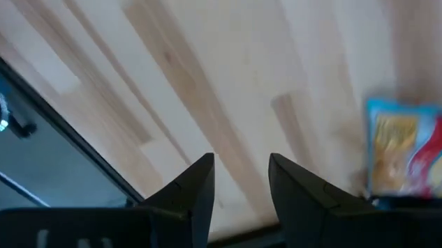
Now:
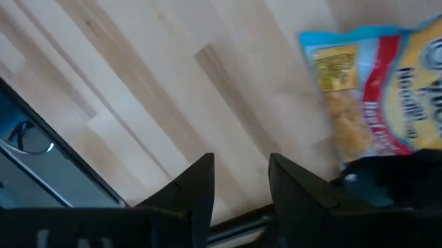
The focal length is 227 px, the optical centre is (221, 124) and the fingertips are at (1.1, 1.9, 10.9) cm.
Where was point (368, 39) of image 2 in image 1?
[427, 116]
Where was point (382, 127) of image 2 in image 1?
[421, 178]
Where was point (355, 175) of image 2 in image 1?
[378, 200]
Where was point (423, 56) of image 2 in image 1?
out of view
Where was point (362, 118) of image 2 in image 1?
[407, 171]
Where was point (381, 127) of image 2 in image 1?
[420, 178]
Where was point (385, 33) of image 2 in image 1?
[440, 114]
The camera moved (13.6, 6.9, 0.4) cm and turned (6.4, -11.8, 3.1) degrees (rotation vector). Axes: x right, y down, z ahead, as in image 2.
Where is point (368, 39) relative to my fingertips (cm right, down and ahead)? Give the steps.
Same point in image 1: (427, 116)
Lens distortion: small
Without the rotation = (427, 116) rotated by (-6.4, 11.8, -3.1) degrees = (533, 127)
Parallax in x = 533 - 368 = 165 px
Pixels from centre = 533 - 221 = 312 px
Depth = (focal length * move right - pixels from centre * move ahead) / parallax = (227 * 13.6 - 312 * 0.4) / 165 = (3087.2 - 124.8) / 165 = 2962.4 / 165 = 18.0 cm
Right of the camera ≈ 11.9 cm
Down from the camera ≈ -6.9 cm
From the fingertips = (right, down, depth) - fingertips = (11.9, -6.9, 18.0) - (1.1, 1.9, 10.9) = (10.8, -8.8, 7.1) cm
Between the fingers? no
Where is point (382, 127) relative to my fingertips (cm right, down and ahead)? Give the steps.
Same point in image 1: (421, 178)
Lens distortion: small
Without the rotation = (421, 178) rotated by (-6.4, 11.8, -3.1) degrees = (540, 208)
Parallax in x = 540 - 382 = 158 px
Pixels from centre = 540 - 221 = 319 px
Depth = (focal length * move right - pixels from centre * move ahead) / parallax = (227 * 13.6 - 319 * 0.4) / 158 = (3087.2 - 127.6) / 158 = 2959.6 / 158 = 18.7 cm
Right of the camera ≈ 13.5 cm
Down from the camera ≈ 0.2 cm
From the fingertips = (right, down, depth) - fingertips = (13.5, 0.2, 18.7) - (1.1, 1.9, 10.9) = (12.4, -1.7, 7.8) cm
Between the fingers? no
